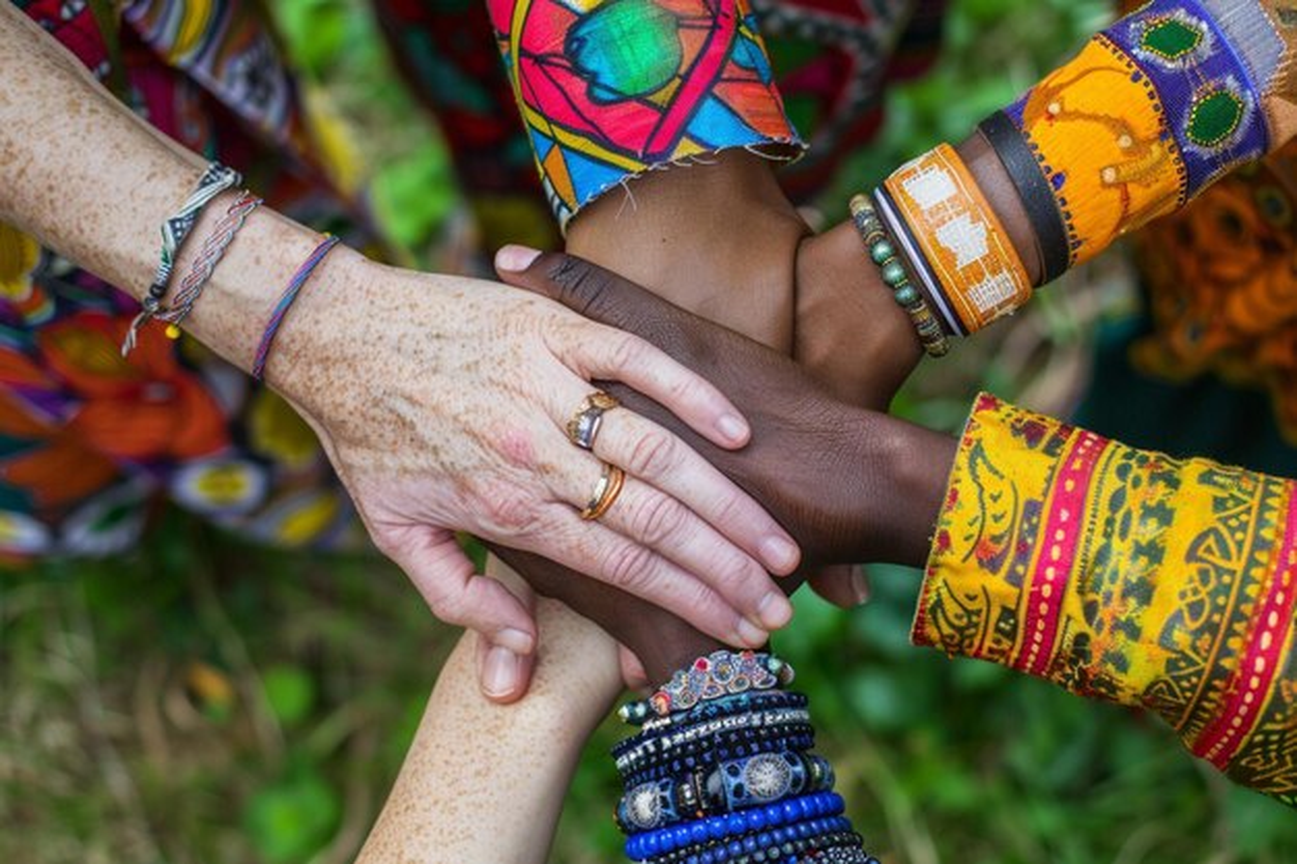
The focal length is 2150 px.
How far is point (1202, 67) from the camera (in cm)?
68.4
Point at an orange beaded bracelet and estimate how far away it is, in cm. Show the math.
Position in the image: (960, 239)
Edges: (916, 160), (1001, 313)
Span in the image = √((1001 - 916)² + (313 - 160)²) = 175 px
Physical span ≈ 5.7 cm
Depth = focal length × physical span / span in the image = 2150 × 5.7 / 175 = 70.0 cm
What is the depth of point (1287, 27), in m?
0.68
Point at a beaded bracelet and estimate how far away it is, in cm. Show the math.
Position in the image: (724, 788)
Edges: (616, 813), (829, 765)
Span in the image = √((829 - 616)² + (813 - 765)²) = 218 px
Physical span ≈ 6.7 cm
Depth = focal length × physical span / span in the image = 2150 × 6.7 / 218 = 66.1 cm
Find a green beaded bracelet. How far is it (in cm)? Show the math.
Position in the image: (898, 276)
Edges: (852, 197), (943, 355)
Span in the image = √((943 - 852)² + (355 - 197)²) = 182 px
Physical span ≈ 6.0 cm
Depth = focal length × physical span / span in the image = 2150 × 6.0 / 182 = 70.9 cm
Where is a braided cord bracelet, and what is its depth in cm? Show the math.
Position in the image: (177, 241)
Edges: (123, 355), (220, 164)
Span in the image = √((220 - 123)² + (355 - 164)²) = 214 px
Physical span ≈ 6.9 cm
Depth = focal length × physical span / span in the image = 2150 × 6.9 / 214 = 69.3 cm
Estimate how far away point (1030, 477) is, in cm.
65.2
